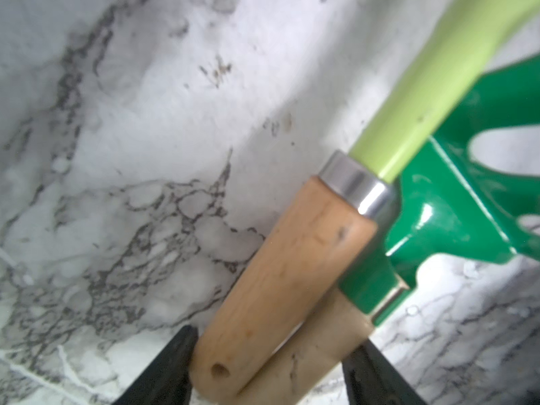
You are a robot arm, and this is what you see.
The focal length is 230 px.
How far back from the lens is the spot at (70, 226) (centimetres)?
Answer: 7.5 centimetres
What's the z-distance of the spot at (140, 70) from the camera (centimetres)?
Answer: 6.5 centimetres
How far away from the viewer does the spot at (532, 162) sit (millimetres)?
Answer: 74 millimetres
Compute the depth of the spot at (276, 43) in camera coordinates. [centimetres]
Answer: 6.5 centimetres
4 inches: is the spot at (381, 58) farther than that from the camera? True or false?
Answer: False
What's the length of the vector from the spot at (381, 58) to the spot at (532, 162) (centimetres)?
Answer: 5.9 centimetres
